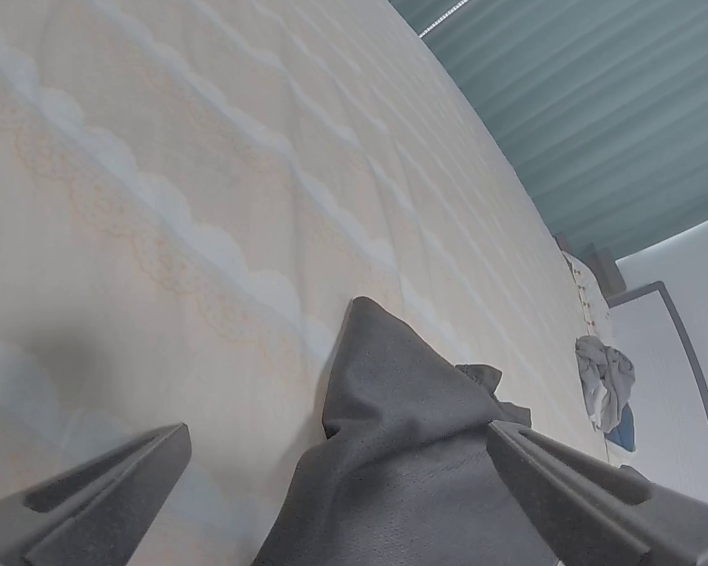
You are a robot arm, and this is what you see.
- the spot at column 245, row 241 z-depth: 4.9 in
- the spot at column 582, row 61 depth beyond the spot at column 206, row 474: 38.4 in
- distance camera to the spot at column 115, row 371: 2.9 in
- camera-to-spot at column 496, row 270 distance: 15.2 in
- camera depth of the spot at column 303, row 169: 6.7 in
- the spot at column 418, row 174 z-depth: 11.9 in
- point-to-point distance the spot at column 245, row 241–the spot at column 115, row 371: 2.7 in
